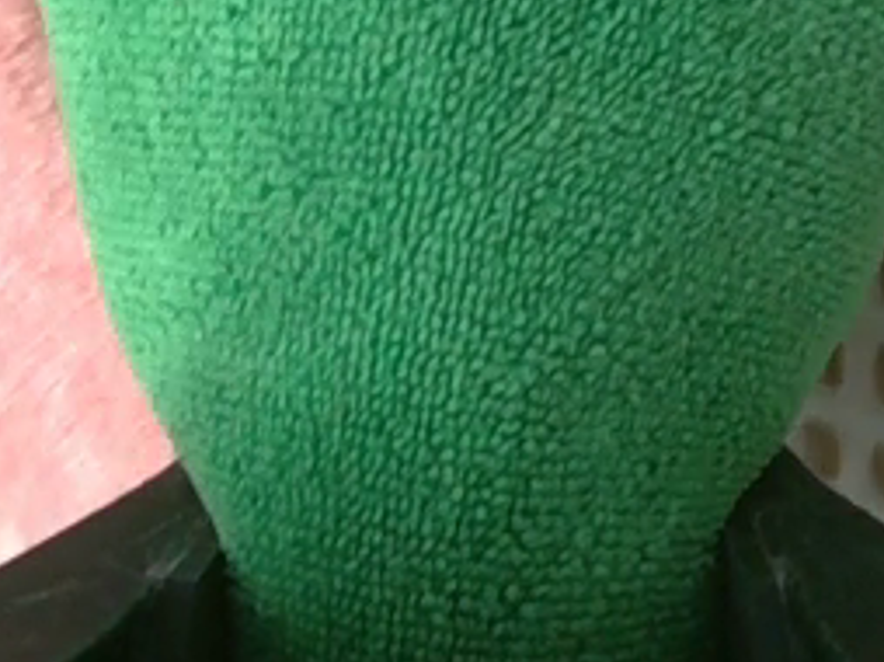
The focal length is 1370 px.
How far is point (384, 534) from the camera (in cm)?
8.7
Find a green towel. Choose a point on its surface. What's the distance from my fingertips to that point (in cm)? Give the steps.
Where the fingertips would meet: pixel (506, 398), depth ≈ 14.9 cm
Green towel: pixel (499, 36), depth ≈ 7.9 cm
Forward = object depth − fingertip depth = 7.9 − 14.9 = -7.0 cm
Right of the fingertips ≈ 0.2 cm
Down from the fingertips ≈ -2.9 cm
Distance = √(forward² + right² + down²) = √((-7.0)² + 0.2² + (-2.9)²) = 7.6 cm
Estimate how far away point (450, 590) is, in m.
0.087
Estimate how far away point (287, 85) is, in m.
0.081
